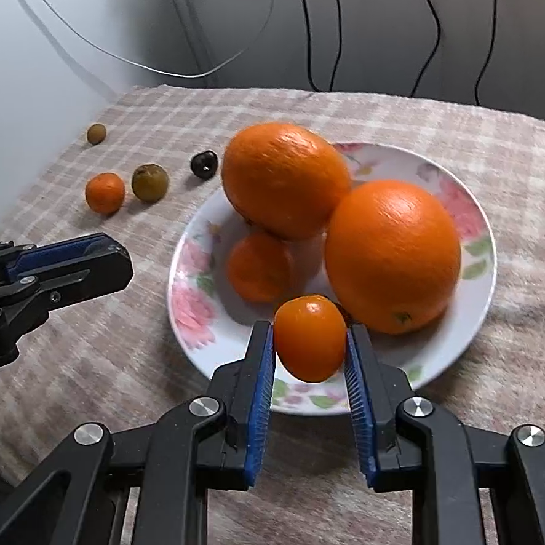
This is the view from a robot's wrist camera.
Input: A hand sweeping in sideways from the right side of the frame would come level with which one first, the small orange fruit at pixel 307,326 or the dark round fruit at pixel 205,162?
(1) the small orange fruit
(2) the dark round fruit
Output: (1)
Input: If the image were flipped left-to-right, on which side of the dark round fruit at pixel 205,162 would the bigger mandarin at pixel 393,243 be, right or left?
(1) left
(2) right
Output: (1)
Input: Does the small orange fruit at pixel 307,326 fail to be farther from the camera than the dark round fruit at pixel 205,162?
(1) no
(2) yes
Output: (2)
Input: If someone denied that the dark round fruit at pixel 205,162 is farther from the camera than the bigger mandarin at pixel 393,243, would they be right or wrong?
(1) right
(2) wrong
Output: (2)
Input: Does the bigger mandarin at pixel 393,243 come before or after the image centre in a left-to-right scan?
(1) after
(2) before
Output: (1)
